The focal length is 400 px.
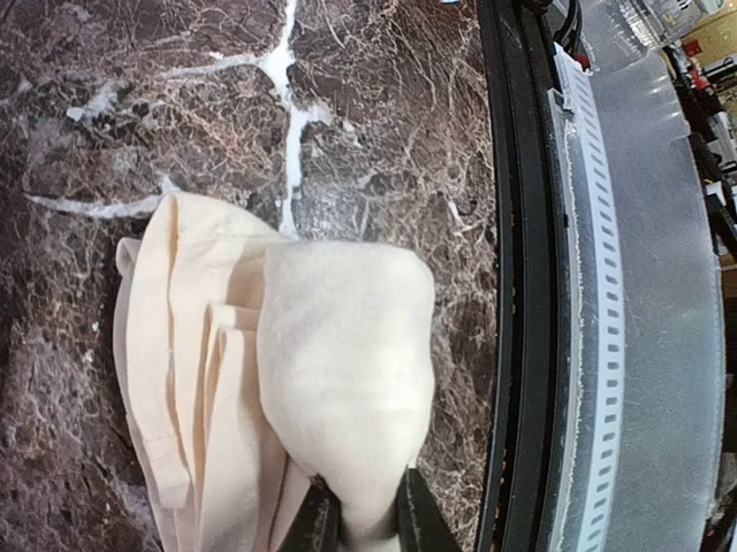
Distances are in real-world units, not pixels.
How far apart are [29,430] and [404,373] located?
0.342 ft

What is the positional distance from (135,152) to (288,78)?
0.06 metres

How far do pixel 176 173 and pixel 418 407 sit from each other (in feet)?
0.32

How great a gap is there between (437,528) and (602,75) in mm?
396

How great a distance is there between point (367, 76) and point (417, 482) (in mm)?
151

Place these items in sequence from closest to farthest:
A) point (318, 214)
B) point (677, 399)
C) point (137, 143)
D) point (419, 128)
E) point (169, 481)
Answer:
point (169, 481), point (137, 143), point (318, 214), point (419, 128), point (677, 399)

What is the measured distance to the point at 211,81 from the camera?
0.12 meters

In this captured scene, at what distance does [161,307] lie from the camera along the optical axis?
0.269 feet

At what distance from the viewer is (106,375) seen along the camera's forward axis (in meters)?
0.09

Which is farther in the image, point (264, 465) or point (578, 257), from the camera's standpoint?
point (578, 257)

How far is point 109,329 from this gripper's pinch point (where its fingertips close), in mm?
82

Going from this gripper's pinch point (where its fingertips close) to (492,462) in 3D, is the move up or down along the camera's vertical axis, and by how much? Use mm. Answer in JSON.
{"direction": "down", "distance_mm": 25}

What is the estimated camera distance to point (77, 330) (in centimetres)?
9.0

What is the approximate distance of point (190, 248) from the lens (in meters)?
0.09

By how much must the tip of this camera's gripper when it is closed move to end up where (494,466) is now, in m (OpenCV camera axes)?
(0.056, 0.027, 0.058)

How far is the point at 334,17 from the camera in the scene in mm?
151

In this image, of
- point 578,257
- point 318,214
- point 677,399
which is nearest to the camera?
point 318,214

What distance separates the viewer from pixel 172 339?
0.272 feet

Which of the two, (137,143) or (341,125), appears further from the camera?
(341,125)

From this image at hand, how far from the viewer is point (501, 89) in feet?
0.66

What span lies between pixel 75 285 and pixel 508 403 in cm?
16.9

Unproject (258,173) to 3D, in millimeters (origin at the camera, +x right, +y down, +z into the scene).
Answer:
(-33, -34, 124)

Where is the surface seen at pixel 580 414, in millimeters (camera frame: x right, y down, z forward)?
(119, 73, 180)

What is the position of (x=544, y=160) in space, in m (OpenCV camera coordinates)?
(0.108, -0.069, 0.207)

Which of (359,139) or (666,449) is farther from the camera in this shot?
(666,449)

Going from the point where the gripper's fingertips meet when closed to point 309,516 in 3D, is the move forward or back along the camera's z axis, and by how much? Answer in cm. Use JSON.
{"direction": "back", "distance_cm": 2.4}

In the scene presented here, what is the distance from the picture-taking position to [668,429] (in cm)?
24.8
